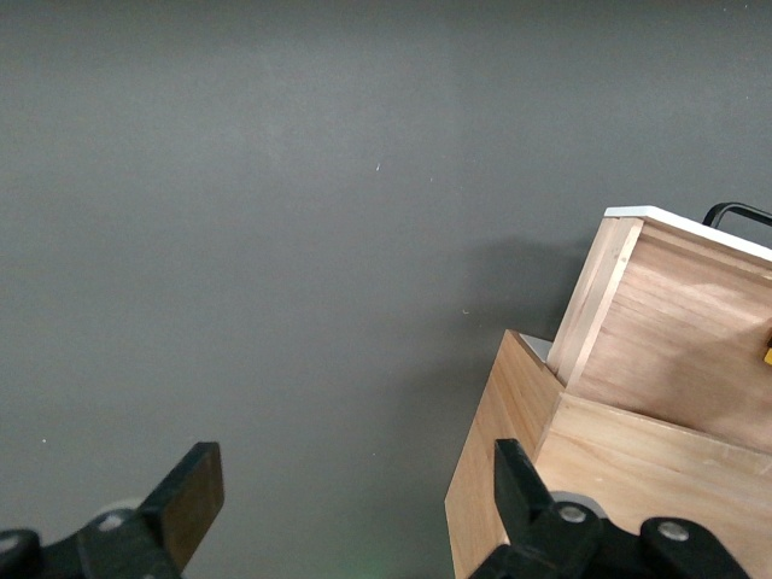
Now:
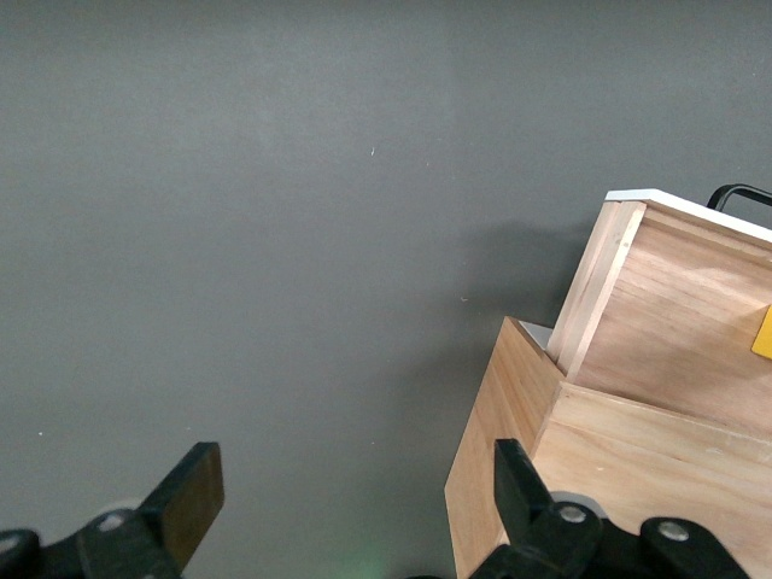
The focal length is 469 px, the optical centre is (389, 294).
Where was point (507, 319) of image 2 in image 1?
[507, 331]
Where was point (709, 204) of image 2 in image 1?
[705, 221]
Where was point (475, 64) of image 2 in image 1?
[478, 84]
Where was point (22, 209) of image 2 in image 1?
[35, 218]
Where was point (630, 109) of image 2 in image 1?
[628, 129]
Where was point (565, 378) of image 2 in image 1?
[564, 389]
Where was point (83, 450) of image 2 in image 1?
[86, 457]
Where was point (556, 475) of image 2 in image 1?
[555, 485]
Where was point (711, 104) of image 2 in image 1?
[706, 125]
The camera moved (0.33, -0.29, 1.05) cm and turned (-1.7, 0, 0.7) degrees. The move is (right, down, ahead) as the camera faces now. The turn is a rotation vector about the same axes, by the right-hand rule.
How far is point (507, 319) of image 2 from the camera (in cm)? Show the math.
Match in image 1: (507, 331)
Lens distortion: small
With the camera's turn undone = (507, 331) rotated by (1.7, 0, -0.7) degrees = (507, 316)
Shift in y = 316 - 319 = -3 px, too small to triangulate
Estimated depth: about 57.5 cm
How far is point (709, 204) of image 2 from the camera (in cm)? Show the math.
Match in image 1: (705, 221)
Lens distortion: small
With the camera's turn undone = (705, 221) rotated by (1.7, 0, -0.7) degrees = (706, 203)
Shift in x = 706 - 709 = -3 px, too small to triangulate
Estimated depth: about 40.4 cm
